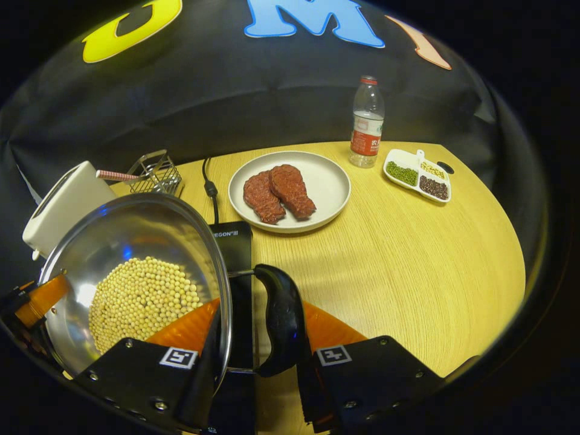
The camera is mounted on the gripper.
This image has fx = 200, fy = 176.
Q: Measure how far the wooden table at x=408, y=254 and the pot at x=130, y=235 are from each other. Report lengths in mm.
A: That's roughly 387 mm.
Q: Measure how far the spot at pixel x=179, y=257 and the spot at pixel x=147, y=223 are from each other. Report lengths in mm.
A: That's roughly 59 mm.
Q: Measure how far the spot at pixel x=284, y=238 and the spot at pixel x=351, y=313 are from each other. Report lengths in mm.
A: That's roughly 156 mm.
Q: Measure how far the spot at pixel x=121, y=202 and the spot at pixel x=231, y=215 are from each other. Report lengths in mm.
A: That's roughly 184 mm.
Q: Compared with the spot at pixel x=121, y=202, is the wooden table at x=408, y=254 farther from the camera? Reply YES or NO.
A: YES
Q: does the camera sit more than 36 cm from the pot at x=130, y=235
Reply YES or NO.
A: NO
